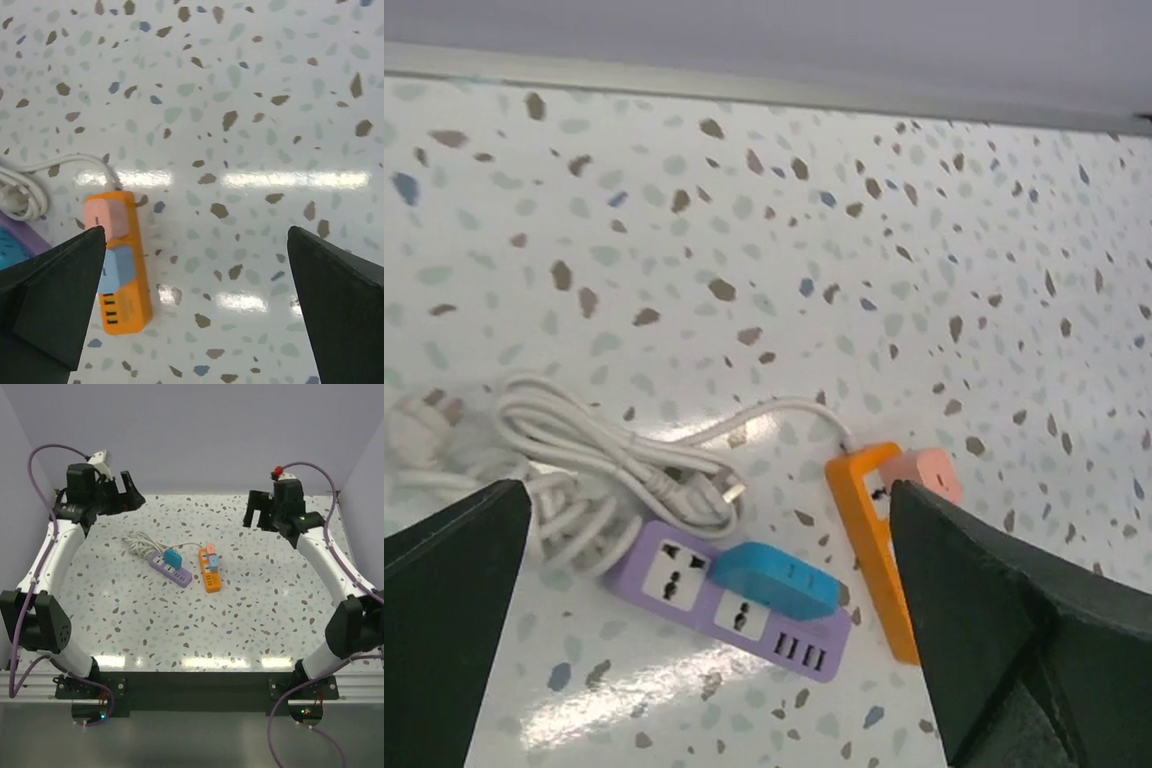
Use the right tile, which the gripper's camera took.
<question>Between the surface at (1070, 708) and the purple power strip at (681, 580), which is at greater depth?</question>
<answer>The purple power strip at (681, 580).</answer>
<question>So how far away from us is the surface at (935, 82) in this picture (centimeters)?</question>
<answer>57.1 cm.</answer>
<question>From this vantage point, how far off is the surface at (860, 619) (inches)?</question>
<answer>17.7 in.</answer>
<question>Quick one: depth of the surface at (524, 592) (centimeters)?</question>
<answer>35.3 cm.</answer>
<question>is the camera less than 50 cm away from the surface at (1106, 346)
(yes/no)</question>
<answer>No.</answer>
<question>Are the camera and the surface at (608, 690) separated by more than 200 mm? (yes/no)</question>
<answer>Yes.</answer>
